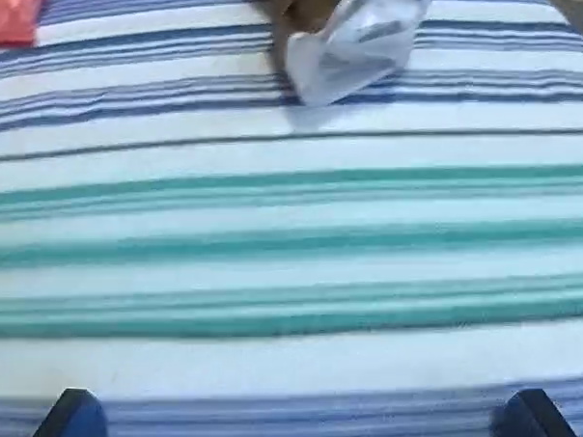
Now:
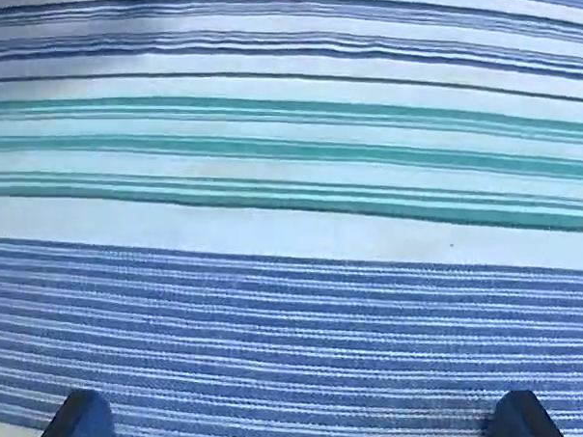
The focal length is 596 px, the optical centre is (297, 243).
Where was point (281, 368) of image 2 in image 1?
out of view
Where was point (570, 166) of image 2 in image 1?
[303, 239]
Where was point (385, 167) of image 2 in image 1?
[70, 273]
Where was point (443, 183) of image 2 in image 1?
[130, 288]
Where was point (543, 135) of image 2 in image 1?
[276, 198]
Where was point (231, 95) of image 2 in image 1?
out of view
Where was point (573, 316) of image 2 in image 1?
out of view
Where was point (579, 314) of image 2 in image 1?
out of view
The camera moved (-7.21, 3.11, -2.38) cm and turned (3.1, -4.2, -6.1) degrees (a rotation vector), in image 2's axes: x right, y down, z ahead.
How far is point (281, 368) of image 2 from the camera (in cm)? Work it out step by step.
In image 1: out of view, so can't triangulate
Depth by eye ≈ 12.9 cm
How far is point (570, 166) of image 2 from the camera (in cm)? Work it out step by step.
In image 1: (303, 239)
Lens distortion: too large to triangulate
Depth by eye ≈ 16.8 cm
